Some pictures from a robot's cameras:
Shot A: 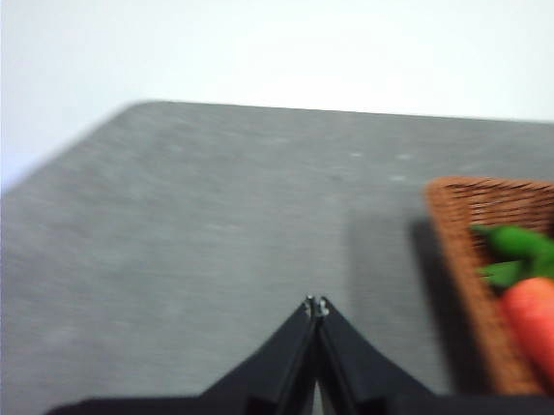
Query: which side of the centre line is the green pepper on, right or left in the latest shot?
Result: Right
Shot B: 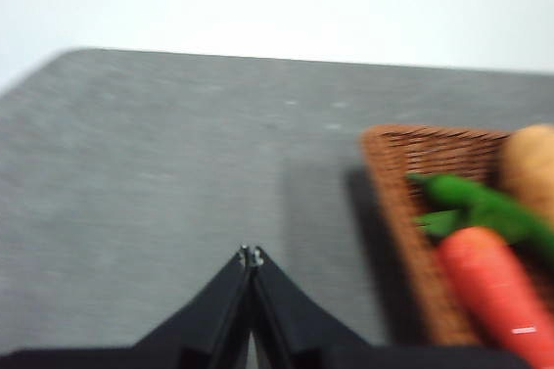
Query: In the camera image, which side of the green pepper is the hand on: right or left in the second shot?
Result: Left
